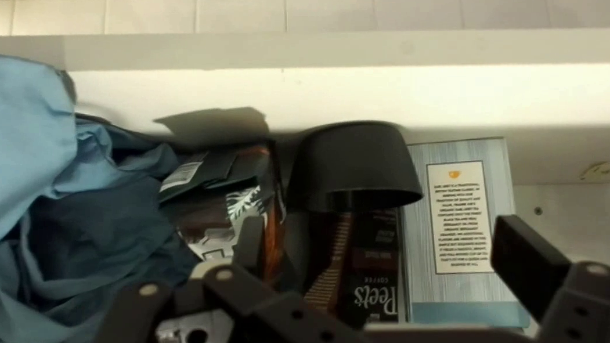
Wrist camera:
Between point column 62, row 219 and the shelf located at column 450, row 90, how far is it, in metres? 0.250
Would point column 62, row 219 be farther from the viewpoint than the shelf located at column 450, row 90? Yes or no? yes
Estimate the distance that separates point column 277, row 75 and the pale blue box located at column 458, row 285. Measure in metres. 0.195
Find the depth of the pale blue box located at column 458, row 285. Measure in metres. 0.297
Does the camera see point column 180, row 144 at a greater distance than point column 403, row 43? Yes or no? yes
What is the depth value of point column 541, row 81, in metres? 0.227
Point column 403, row 43 is how far from point column 180, row 144, in metres? 0.174
Depth to point column 270, row 49, please. Measure in metres. 0.205
